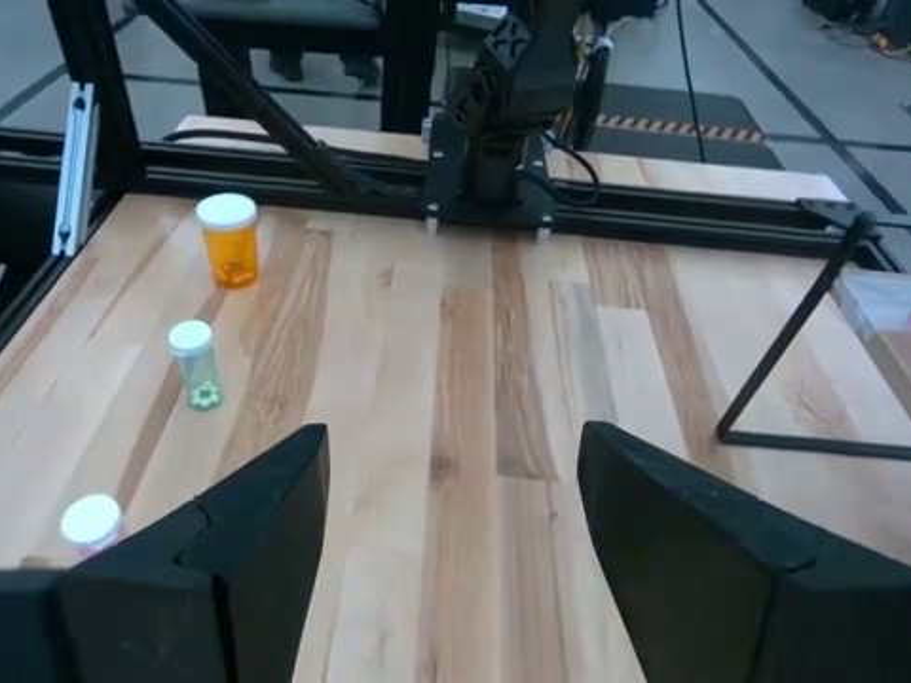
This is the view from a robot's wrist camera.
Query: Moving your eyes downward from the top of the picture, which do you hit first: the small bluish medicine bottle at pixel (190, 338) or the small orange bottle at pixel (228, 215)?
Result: The small orange bottle.
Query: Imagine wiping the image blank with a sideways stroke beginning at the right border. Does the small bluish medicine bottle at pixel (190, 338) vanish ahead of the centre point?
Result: No.
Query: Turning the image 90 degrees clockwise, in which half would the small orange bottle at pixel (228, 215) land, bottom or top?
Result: Top.
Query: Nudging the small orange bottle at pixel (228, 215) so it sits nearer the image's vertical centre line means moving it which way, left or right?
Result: Right.
